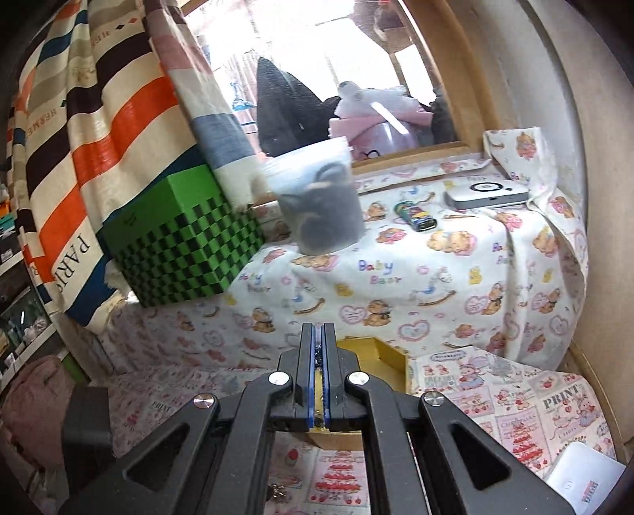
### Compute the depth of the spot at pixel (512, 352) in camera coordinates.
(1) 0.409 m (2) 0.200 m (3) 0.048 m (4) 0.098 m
(2)

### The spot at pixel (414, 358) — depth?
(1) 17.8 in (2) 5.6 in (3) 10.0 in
(3)

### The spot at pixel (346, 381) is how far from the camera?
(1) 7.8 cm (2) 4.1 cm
(1)

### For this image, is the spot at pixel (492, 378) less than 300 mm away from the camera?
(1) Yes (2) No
(1)

